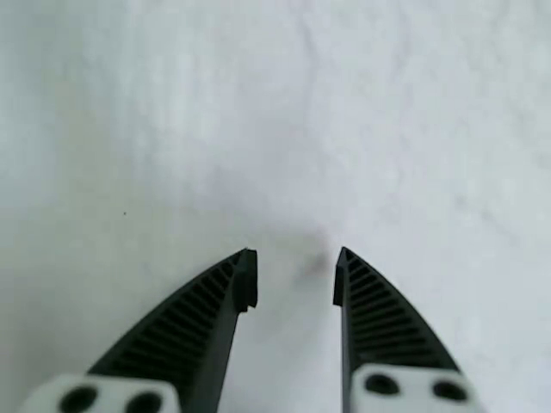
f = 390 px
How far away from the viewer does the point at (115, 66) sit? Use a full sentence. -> The depth at the point at (115, 66) is 141 mm.
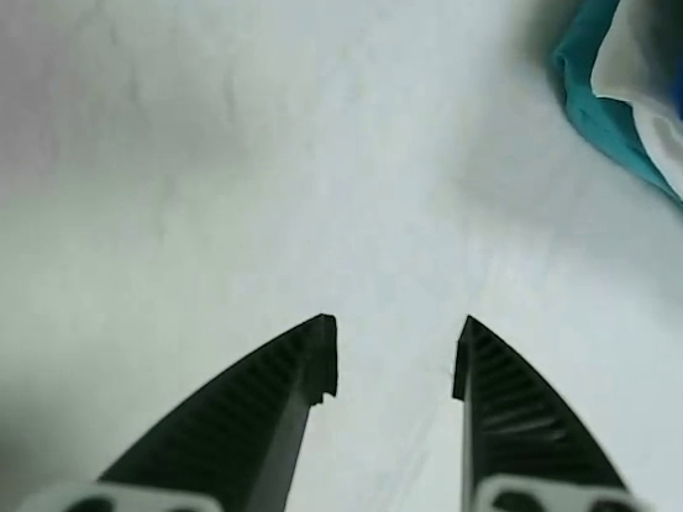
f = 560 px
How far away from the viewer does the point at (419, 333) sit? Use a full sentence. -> The depth at the point at (419, 333) is 233 mm.
